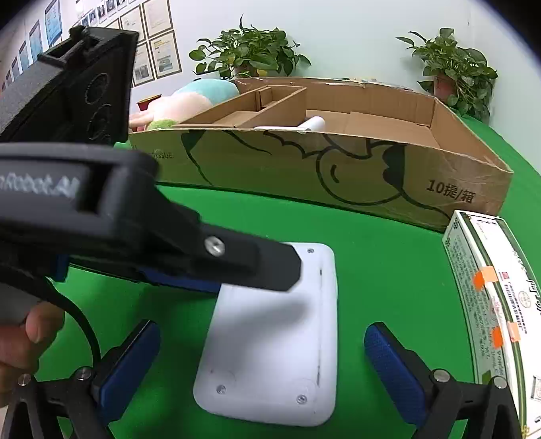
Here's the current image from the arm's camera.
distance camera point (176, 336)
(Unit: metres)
0.134
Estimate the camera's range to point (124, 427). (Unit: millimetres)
84
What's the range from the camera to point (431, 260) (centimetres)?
16.2
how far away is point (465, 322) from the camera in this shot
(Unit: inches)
4.6
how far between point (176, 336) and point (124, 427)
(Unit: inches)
2.8
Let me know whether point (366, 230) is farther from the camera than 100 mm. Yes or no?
yes
